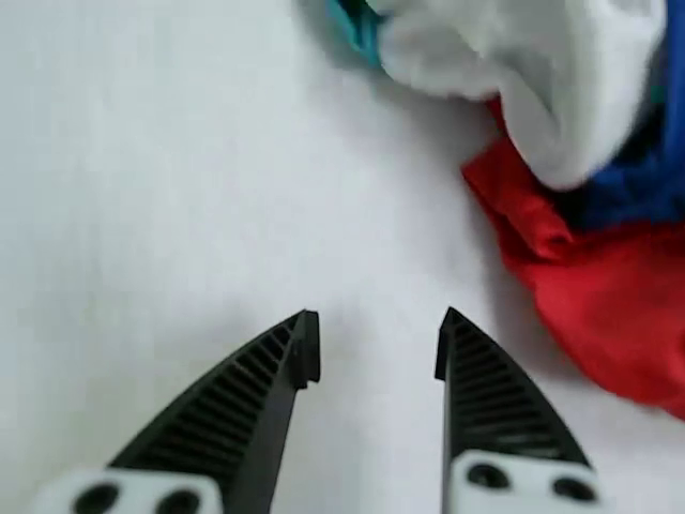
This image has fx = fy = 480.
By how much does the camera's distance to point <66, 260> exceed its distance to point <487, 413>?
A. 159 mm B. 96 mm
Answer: B
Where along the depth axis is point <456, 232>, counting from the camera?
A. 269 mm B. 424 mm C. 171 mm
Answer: C
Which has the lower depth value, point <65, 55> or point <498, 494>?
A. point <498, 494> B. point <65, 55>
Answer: A
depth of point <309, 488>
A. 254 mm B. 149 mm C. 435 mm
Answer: B
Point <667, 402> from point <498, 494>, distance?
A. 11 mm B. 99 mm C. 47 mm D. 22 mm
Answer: B
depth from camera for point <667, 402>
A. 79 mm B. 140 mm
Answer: B
